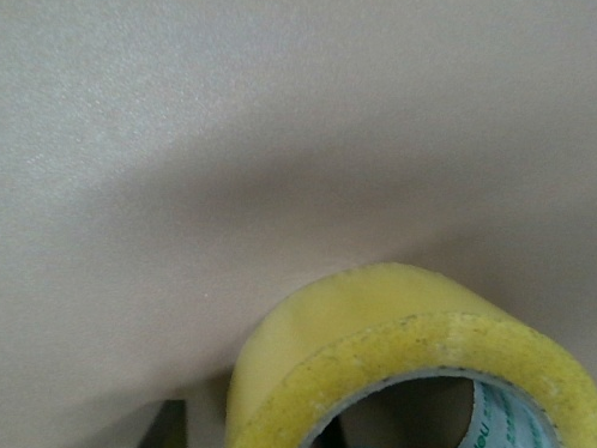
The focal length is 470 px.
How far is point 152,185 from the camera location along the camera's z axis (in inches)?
5.67

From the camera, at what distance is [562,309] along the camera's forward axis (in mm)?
170

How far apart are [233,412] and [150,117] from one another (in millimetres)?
92

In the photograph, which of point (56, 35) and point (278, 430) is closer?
point (278, 430)

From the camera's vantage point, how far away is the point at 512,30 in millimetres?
152

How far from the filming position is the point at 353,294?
0.444 ft

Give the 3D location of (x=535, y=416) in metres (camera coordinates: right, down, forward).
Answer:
(0.065, 0.053, 0.128)

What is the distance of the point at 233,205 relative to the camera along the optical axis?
0.15 meters

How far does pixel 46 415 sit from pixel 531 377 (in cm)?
15.2

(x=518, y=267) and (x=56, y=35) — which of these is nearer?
(x=56, y=35)

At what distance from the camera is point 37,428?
0.15 meters

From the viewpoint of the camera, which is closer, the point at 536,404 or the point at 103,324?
the point at 536,404

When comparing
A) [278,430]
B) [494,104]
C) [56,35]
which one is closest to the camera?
[278,430]

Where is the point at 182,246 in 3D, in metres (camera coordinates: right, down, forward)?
(-0.037, 0.007, 0.148)

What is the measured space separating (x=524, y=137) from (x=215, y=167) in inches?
4.02

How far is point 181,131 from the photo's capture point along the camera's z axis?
0.469 feet

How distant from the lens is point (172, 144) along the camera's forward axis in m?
0.14

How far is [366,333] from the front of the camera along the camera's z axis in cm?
11.2

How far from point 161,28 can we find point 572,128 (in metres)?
0.14

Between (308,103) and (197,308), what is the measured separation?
75 mm

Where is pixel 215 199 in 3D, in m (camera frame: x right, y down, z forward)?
(-0.027, -0.008, 0.147)

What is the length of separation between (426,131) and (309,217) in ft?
0.15

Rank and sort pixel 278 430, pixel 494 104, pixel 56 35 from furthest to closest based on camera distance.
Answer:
pixel 494 104, pixel 56 35, pixel 278 430
